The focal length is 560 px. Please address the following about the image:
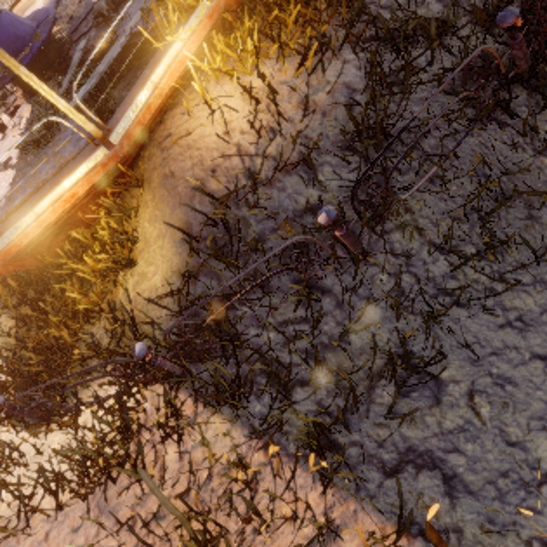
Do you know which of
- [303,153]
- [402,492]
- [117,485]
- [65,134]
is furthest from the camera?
[65,134]

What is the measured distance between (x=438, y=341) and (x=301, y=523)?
1.69 meters

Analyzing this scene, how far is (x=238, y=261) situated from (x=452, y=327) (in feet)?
6.39

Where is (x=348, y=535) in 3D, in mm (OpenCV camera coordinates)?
(489, 1804, 4061)

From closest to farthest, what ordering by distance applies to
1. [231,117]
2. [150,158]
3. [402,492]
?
[402,492], [231,117], [150,158]

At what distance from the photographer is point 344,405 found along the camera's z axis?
427cm

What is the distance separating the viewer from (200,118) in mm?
5940

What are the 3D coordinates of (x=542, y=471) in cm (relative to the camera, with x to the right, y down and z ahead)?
(167, 123, 381)

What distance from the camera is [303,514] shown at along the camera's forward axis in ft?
13.9

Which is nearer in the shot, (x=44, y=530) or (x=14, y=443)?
(x=44, y=530)

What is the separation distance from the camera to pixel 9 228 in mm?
6188

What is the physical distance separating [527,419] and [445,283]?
105 centimetres

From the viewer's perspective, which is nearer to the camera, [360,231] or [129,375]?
[360,231]

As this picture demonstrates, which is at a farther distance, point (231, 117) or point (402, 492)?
point (231, 117)

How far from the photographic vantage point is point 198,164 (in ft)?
18.7

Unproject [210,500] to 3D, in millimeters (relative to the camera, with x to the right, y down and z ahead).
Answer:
(-515, 1763, 4437)

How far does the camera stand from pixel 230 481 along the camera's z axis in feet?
14.7

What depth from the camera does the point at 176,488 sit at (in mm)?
4715

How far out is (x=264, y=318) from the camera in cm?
501

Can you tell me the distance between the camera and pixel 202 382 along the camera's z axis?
16.1 ft

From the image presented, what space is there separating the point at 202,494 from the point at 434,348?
7.19 feet

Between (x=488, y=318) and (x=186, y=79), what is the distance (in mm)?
4305

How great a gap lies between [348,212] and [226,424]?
82.9 inches
